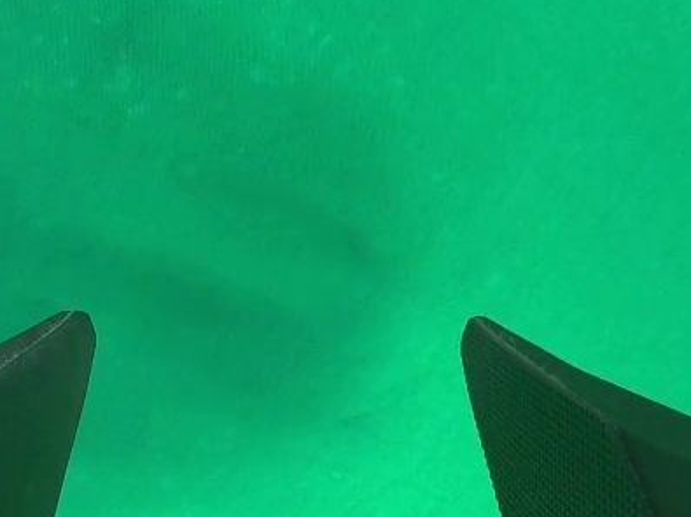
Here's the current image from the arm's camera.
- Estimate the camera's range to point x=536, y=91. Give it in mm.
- approx. 171 millimetres
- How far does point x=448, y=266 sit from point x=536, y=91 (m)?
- approx. 0.048 metres
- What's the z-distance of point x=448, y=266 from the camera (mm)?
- approx. 182 millimetres
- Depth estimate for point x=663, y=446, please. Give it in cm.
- approx. 8.2 centimetres
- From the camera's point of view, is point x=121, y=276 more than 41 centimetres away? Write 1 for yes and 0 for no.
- 0
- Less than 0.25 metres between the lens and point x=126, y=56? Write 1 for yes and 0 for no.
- 1
